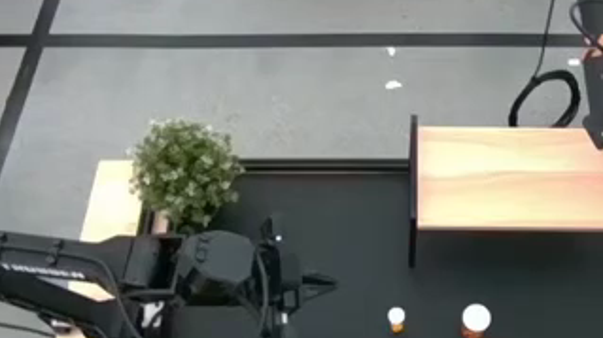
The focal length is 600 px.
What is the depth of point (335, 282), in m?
0.830
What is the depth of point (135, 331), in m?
0.928
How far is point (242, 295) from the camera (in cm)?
73.4
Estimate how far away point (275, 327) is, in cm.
75.7
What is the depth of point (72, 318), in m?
0.850
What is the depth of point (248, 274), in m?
0.745
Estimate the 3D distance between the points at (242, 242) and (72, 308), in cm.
34.6
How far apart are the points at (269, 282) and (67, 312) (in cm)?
33.4
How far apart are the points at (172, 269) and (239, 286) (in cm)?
8.4
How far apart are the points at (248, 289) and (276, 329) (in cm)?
6.1
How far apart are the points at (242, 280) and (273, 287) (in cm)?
4.7
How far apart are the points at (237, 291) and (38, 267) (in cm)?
21.9
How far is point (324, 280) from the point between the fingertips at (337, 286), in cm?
2.6
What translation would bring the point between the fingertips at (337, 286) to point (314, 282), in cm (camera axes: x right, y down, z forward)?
-3.0, -0.6, -1.1
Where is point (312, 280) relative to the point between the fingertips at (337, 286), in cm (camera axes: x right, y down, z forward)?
-3.2, -0.9, -1.9
